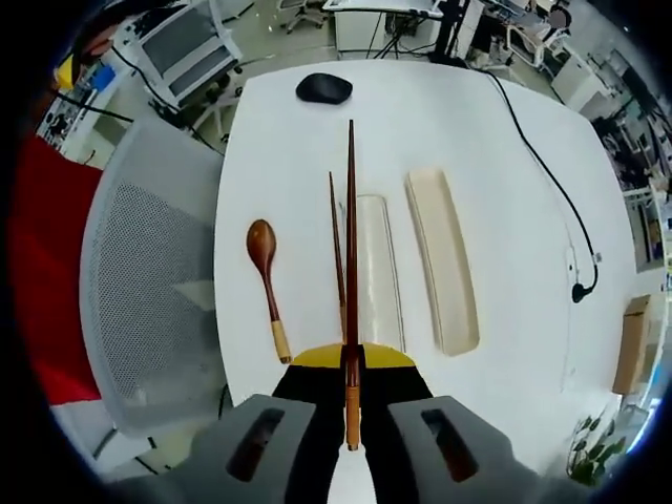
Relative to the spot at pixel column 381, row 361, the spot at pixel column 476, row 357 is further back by one hundred forty-one millimetres.
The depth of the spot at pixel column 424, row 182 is two hundred seventy-eight millimetres.
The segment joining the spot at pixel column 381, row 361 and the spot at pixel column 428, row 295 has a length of one hundred eighty-two millimetres.
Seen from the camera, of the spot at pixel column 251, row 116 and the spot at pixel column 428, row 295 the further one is the spot at pixel column 251, row 116.
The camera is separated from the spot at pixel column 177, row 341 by two hundred thirty-two millimetres.
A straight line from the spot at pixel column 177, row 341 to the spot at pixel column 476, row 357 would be four hundred eighteen millimetres long.
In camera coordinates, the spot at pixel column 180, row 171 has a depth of two hundred fifty millimetres.
